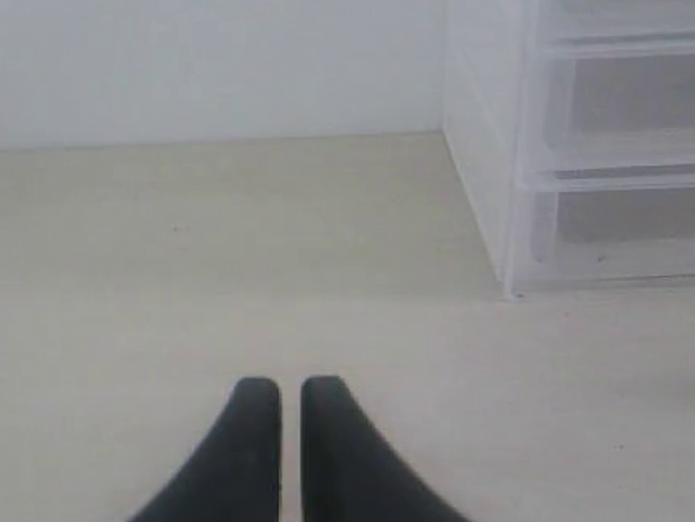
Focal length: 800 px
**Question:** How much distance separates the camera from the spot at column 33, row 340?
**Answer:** 0.458 m from the camera.

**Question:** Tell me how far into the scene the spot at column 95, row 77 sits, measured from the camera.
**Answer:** That's 0.673 m.

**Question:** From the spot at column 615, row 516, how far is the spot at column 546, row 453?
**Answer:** Around 0.040 m.

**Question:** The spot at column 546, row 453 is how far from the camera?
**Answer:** Roughly 0.375 m from the viewpoint.

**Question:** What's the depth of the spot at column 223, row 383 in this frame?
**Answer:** Approximately 0.422 m.

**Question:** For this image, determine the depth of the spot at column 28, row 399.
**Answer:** Somewhere near 0.414 m.

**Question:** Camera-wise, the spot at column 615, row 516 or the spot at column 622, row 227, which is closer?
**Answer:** Closer: the spot at column 615, row 516

